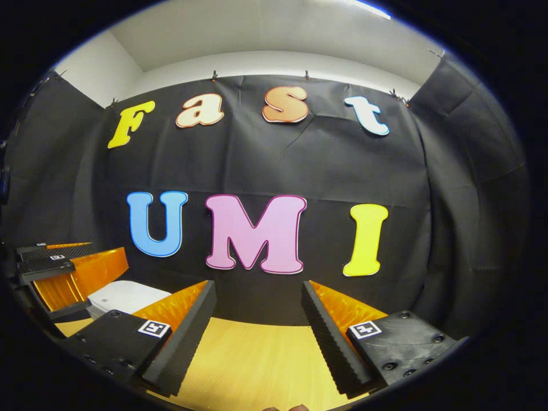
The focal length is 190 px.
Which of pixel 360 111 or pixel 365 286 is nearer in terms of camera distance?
pixel 365 286

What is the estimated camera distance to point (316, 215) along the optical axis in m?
0.63

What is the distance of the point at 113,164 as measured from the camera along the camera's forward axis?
681 mm

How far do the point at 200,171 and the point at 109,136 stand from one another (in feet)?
2.73

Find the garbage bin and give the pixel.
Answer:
(126, 297)

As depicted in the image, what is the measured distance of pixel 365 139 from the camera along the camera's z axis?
687 mm

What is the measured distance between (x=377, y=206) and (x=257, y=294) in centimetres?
60.7

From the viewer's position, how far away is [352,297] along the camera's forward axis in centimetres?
61.1

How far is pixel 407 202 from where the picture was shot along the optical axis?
2.083 ft

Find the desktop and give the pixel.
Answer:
(252, 359)

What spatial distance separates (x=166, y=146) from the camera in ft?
2.28

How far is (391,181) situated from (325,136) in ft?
1.16

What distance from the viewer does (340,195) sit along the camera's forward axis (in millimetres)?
643

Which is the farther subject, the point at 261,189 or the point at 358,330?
the point at 261,189

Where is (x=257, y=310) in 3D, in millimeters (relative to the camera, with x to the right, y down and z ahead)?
(-57, 492, 632)

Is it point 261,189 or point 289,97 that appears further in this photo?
point 289,97

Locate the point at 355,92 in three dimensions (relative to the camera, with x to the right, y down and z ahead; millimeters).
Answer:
(487, -725, 761)

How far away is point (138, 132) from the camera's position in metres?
0.71

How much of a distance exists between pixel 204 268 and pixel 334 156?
72.2 cm
